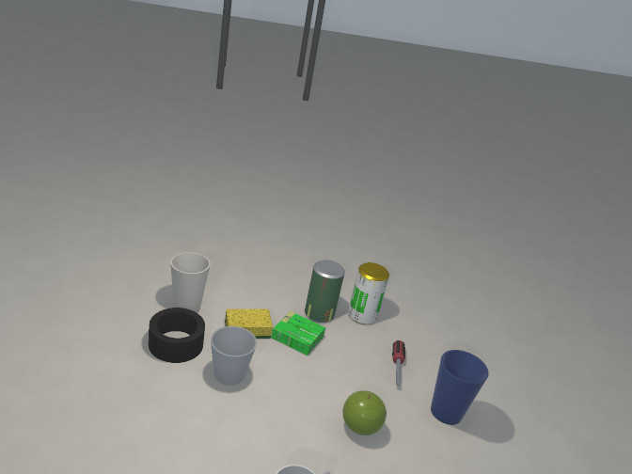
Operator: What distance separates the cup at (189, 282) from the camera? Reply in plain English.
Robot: Estimated at 44.9 inches.
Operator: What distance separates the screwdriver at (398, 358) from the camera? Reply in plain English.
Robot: Estimated at 46.0 inches.
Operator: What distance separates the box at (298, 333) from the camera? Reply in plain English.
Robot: Estimated at 45.9 inches.
